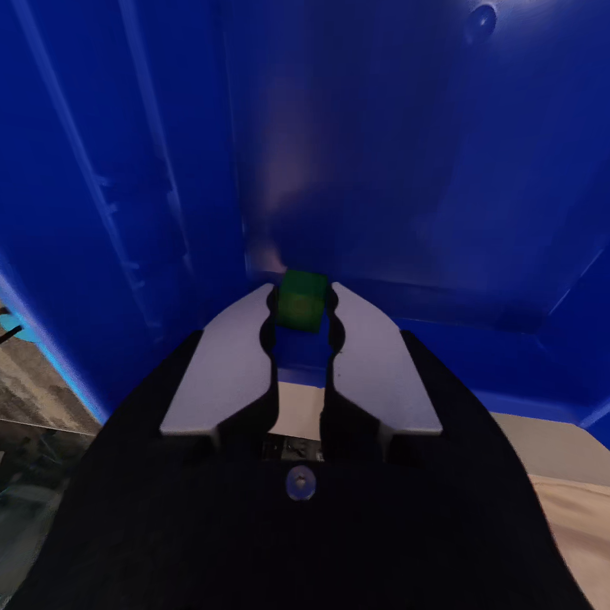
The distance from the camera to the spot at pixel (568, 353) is 5.5 inches.
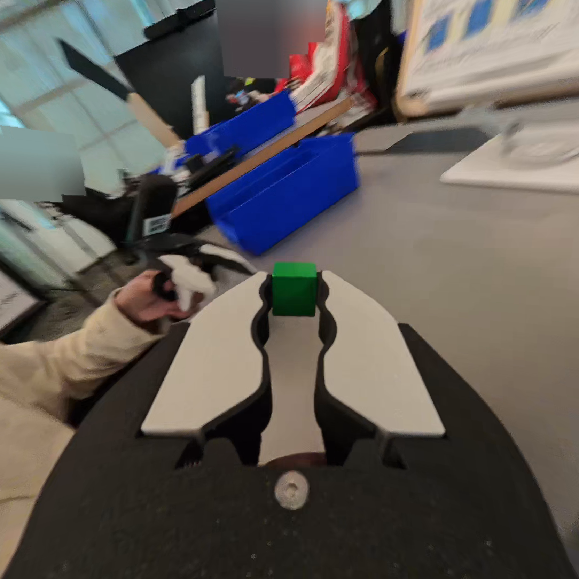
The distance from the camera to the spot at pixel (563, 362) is 7.8 inches.
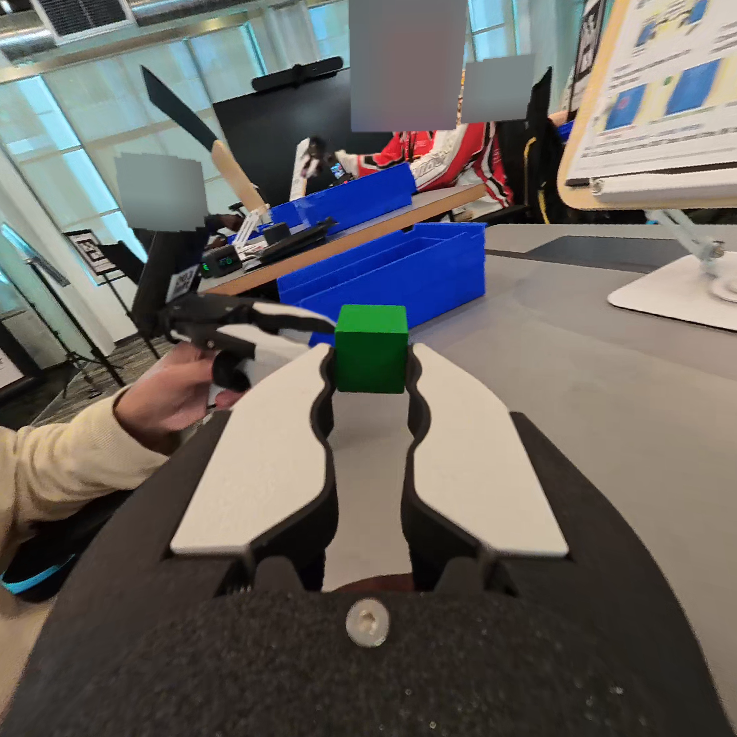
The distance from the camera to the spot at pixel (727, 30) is 10.6 inches.
